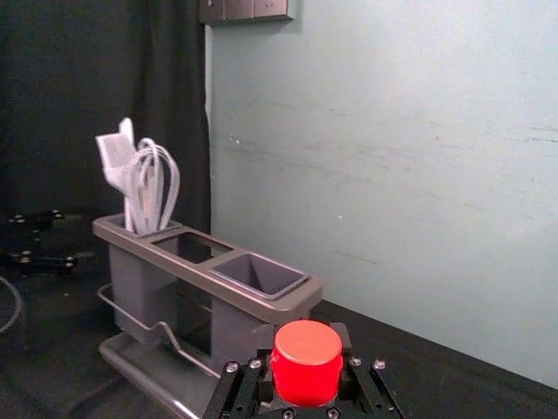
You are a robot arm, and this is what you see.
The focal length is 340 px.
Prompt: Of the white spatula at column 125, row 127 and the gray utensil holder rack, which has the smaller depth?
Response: The gray utensil holder rack.

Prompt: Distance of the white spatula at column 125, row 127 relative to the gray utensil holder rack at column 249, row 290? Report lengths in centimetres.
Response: 22.0cm.

